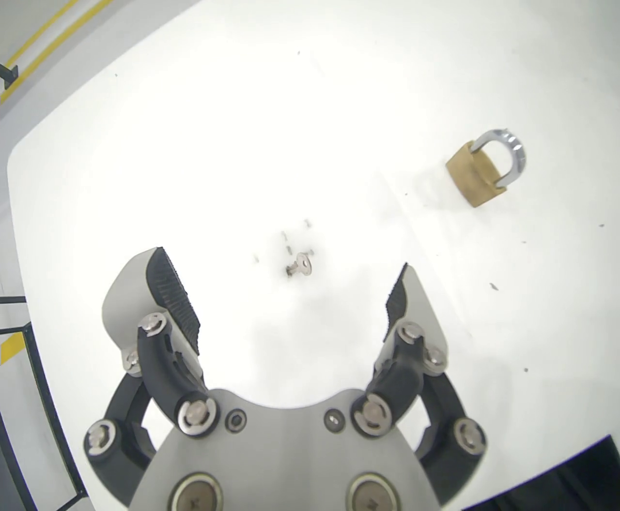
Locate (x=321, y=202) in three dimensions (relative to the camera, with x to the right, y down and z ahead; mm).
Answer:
(25, -51, 211)

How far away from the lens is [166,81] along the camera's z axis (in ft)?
0.832

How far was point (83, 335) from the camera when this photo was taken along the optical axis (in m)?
0.242

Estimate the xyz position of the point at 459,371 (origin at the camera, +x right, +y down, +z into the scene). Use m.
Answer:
(0.131, 0.089, 0.175)

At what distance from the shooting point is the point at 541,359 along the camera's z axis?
16.7 centimetres

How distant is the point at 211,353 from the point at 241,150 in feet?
0.647

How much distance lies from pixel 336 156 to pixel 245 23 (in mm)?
194

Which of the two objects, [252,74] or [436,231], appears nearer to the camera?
[436,231]

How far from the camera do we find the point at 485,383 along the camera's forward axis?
172mm

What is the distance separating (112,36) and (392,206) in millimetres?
1765

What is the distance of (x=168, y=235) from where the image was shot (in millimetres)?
235

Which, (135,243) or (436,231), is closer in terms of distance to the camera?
(436,231)

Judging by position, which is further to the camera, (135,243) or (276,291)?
(135,243)

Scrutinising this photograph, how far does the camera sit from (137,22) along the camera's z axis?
3.463 ft

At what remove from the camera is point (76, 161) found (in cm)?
26.7

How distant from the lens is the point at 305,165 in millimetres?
216

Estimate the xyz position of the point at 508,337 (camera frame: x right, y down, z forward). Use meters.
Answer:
(0.170, 0.062, 0.173)

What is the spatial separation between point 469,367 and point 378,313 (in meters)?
0.080

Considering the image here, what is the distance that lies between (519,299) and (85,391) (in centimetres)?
42.4

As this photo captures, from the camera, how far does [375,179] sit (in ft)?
0.670

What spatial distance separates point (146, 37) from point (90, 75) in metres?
1.374
